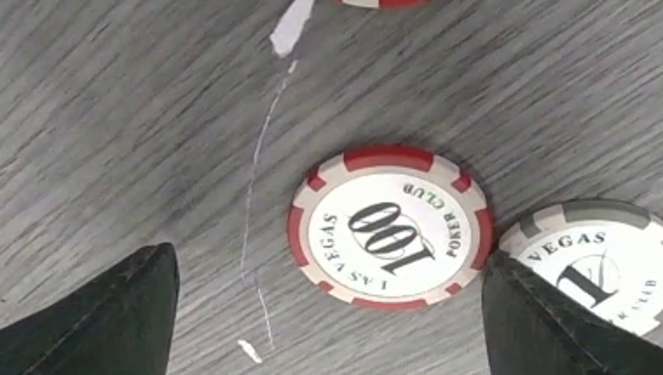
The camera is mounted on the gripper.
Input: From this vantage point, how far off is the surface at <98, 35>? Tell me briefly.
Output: Looks like 13 centimeters.
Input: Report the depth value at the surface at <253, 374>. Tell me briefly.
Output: Maybe 18 centimeters.
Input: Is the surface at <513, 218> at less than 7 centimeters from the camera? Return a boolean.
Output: false
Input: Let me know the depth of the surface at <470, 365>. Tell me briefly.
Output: About 17 centimeters from the camera.
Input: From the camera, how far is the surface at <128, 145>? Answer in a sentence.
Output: It's about 14 centimeters away.
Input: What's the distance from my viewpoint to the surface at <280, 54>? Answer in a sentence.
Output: It's 13 centimeters away.
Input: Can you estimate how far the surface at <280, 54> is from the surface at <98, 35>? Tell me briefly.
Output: Somewhere around 3 centimeters.
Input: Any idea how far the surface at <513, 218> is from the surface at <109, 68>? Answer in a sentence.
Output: It's about 8 centimeters.
